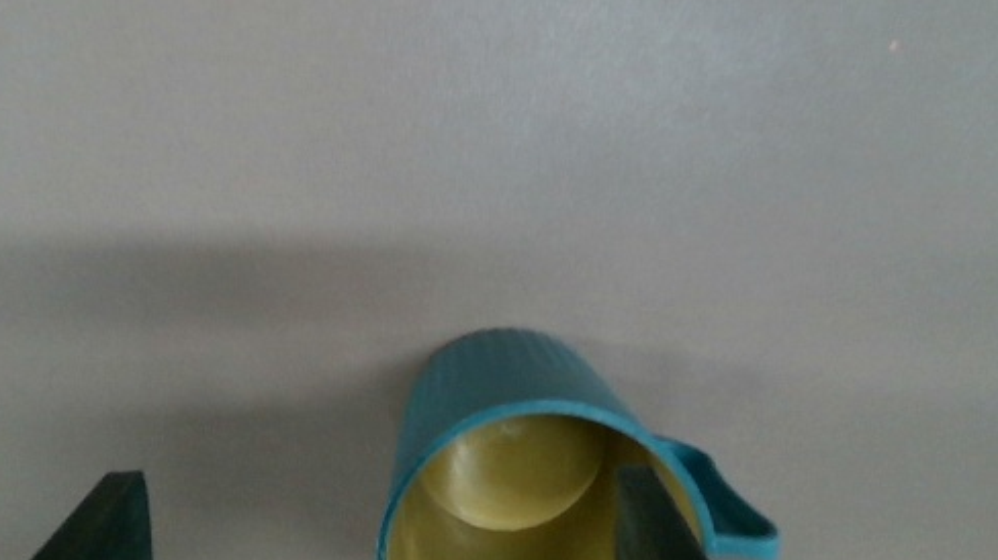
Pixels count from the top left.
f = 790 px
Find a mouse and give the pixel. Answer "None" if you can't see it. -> None
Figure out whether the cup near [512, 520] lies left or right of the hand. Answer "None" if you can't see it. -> Right.
